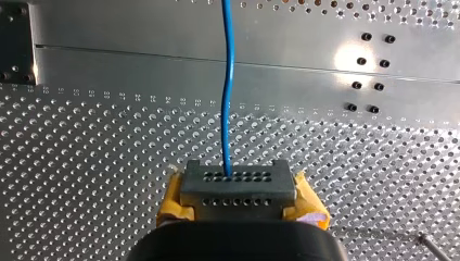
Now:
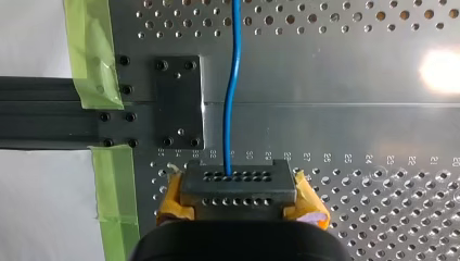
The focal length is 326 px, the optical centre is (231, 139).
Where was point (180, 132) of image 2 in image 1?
[15, 68]
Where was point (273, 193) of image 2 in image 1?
moved
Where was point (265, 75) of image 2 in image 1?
[85, 26]
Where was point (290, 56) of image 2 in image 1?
[104, 12]
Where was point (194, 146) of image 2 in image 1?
[26, 81]
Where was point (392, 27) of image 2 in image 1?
out of view
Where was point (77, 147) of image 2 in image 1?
out of view
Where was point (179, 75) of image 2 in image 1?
[11, 19]
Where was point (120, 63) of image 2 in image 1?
out of view
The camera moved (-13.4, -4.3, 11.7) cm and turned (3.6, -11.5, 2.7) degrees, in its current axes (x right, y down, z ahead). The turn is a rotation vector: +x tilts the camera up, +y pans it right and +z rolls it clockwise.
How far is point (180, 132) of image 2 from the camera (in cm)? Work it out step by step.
Match in image 1: (15, 68)
Lens distortion: small
Without the rotation = (15, 68) rotated by (-3.6, 11.5, -2.7) degrees = (98, 103)
Shift in x = 98 - 180 = -82 px
Pixels from centre = 98 - 231 = -133 px
Depth = (focal length × move right - pixels from centre × move ahead) / shift = (326 × (-13.4) - (-133) × 11.7) / (-82) = (-4368.4 - (-1556.1)) / (-82) = -2812.3 / (-82) = 34.3 cm
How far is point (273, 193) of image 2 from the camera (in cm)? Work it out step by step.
Match in image 1: it moved, so can't triangulate
Depth ≈ 12.3 cm
